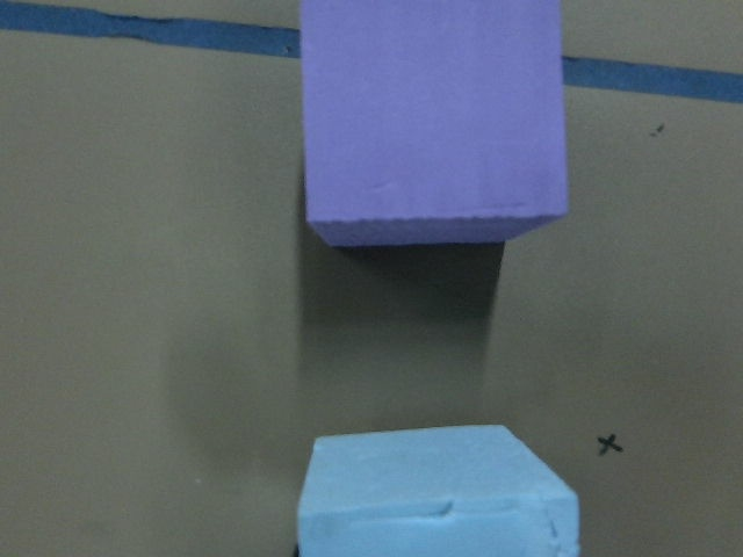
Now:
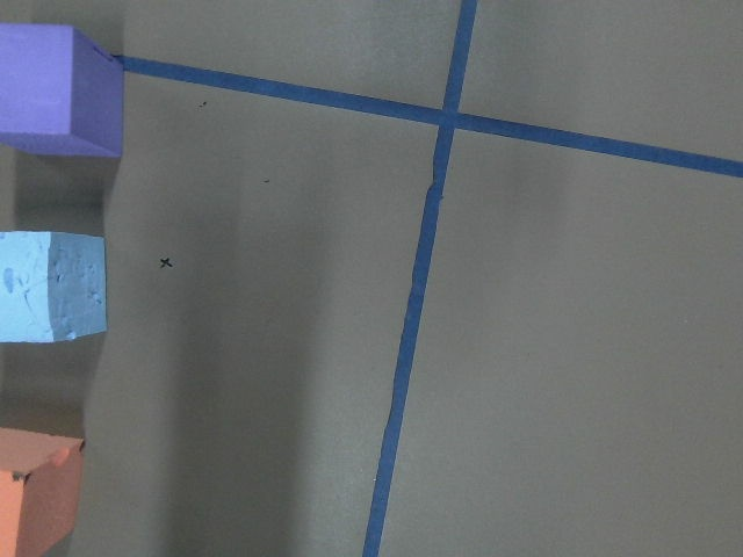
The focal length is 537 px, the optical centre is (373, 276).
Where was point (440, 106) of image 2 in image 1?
out of view
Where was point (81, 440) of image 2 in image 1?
out of view
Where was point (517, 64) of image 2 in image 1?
out of view
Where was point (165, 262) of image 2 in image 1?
[608, 444]
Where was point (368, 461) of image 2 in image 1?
out of view
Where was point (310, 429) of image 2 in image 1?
out of view
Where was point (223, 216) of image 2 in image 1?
[716, 342]
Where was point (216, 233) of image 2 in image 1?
[705, 377]
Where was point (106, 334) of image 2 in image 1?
out of view
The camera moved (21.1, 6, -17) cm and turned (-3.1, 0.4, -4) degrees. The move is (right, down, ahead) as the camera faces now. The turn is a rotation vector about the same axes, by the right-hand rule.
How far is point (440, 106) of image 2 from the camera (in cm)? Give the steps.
Same point in image 1: out of view, so can't triangulate
Depth by eye ~ 35.0 cm
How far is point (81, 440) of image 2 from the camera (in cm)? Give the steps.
Same point in image 1: out of view, so can't triangulate
Depth by eye ~ 35.4 cm
